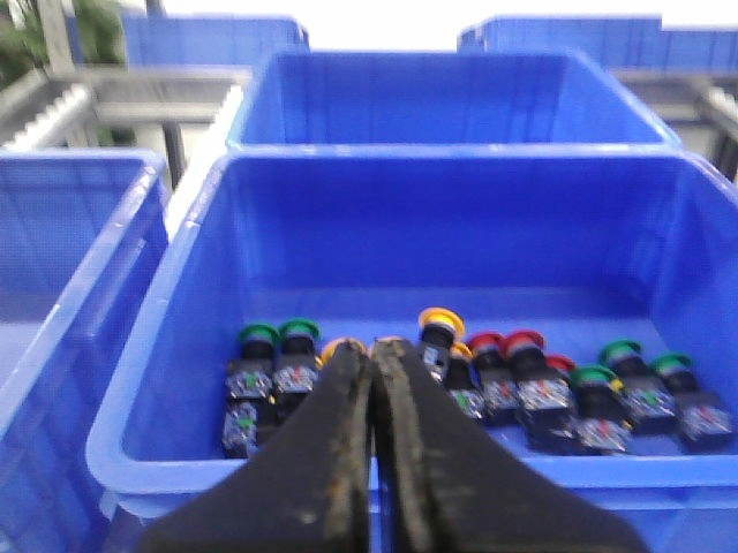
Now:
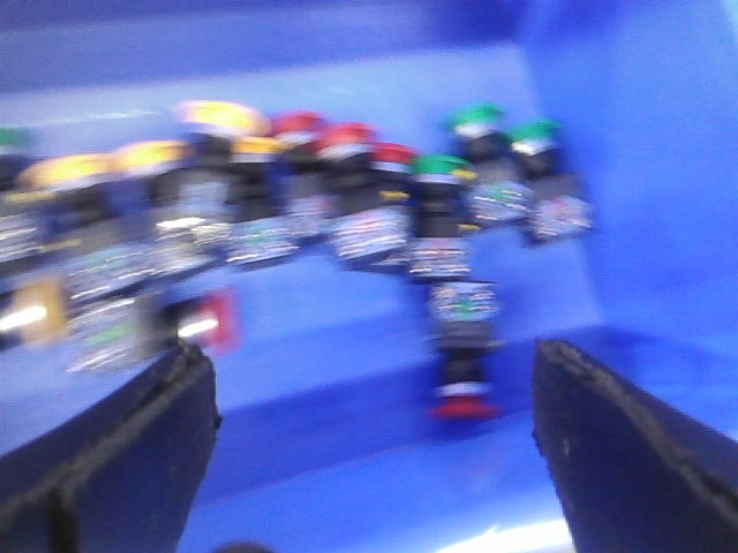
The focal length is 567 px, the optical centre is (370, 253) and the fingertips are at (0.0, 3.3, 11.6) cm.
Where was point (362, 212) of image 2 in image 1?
[536, 381]
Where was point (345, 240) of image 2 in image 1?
[526, 399]
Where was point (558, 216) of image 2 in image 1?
[704, 419]
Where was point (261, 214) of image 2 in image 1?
[464, 388]
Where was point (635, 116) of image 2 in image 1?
out of view
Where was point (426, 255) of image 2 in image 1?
[592, 429]
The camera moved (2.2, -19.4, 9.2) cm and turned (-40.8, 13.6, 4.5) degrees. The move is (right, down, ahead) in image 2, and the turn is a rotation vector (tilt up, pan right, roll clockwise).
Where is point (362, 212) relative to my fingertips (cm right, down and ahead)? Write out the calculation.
Match in image 1: (536, 381)
Lens distortion: small
Corrected for the turn = (536, 381) rotated by (40.8, -13.6, -4.5) degrees = (394, -57)
Parallax in y = -57 − 212 = -269 px
Pixels from centre = -57 − 253 = -310 px
Depth = (focal length × move down − pixels from centre × move ahead) / parallax = (567 × (-19.4) − (-310) × 9.2) / (-269) = (-10999.8 − (-2852)) / (-269) = -8147.8 / (-269) = 30.3 cm
Right of the camera = (x − centre x) × depth / focal length = (362 − 370) × 30.3 / 567 = -0.4 cm
Down from the camera = (y − centre y) × depth / focal length = (212 − 253) × 30.3 / 567 = -2.2 cm
From the fingertips = (right, down, depth) − fingertips = (-0.4, -2.2, 30.3) − (0.0, 3.3, 11.6) = (-0.4, -5.5, 18.7) cm
Between the fingers? no
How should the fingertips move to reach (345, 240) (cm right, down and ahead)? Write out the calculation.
Match in image 1: (526, 399)
Lens distortion: small
Corrected for the turn = (526, 399) rotated by (40.8, -13.6, -4.5) degrees = (383, -36)
Parallax in y = -36 − 240 = -276 px
Pixels from centre = -36 − 253 = -289 px
Depth = (focal length × move down − pixels from centre × move ahead) / parallax = (567 × (-19.4) − (-289) × 9.2) / (-276) = (-10999.8 − (-2658.8)) / (-276) = -8341 / (-276) = 30.2 cm
Right of the camera = (x − centre x) × depth / focal length = (345 − 370) × 30.2 / 567 = -1.3 cm
Down from the camera = (y − centre y) × depth / focal length = (240 − 253) × 30.2 / 567 = -0.7 cm
From the fingertips = (right, down, depth) − fingertips = (-1.3, -0.7, 30.2) − (0.0, 3.3, 11.6) = (-1.3, -4.0, 18.6) cm
Between the fingers? no
